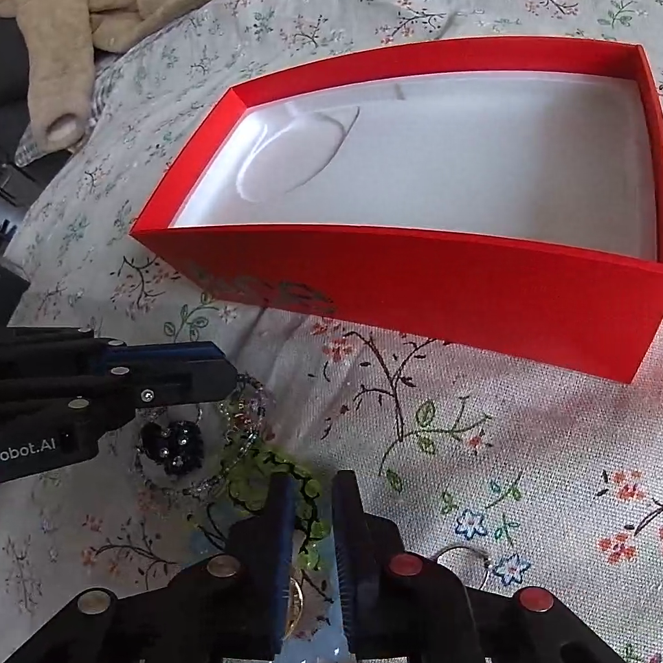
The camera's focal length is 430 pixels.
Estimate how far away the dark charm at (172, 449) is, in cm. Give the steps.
True span ≈ 2.2 cm
Endpoints: (171, 422), (174, 476)
Apparent span = √((174 − 171)² + (476 − 422)²) = 54 px
Distance = focal length × true span ÷ apparent span = 430 × 2.2 ÷ 54 = 17.5 cm
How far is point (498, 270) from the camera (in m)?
0.080
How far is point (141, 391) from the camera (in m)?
0.140
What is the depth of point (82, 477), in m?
0.195
